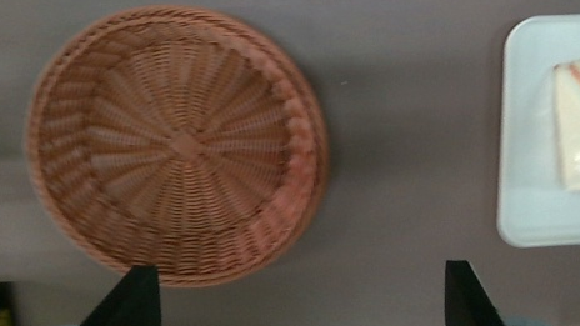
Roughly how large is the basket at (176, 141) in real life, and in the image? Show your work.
Real span ≈ 29.3 cm
Opposite edges: (26, 146), (326, 146)
Apparent span = 326 − 26 = 300 px
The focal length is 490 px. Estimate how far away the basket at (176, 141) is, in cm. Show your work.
Distance = focal length × real span / apparent span = 490 × 29.3 / 300 = 47.9 cm
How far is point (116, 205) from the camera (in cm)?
53.2
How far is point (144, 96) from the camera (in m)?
0.51
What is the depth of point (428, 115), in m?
0.54
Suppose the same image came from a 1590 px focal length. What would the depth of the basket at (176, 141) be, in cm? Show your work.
Distance = focal length × real span / apparent span = 1590 × 29.3 / 300 = 155.3 cm
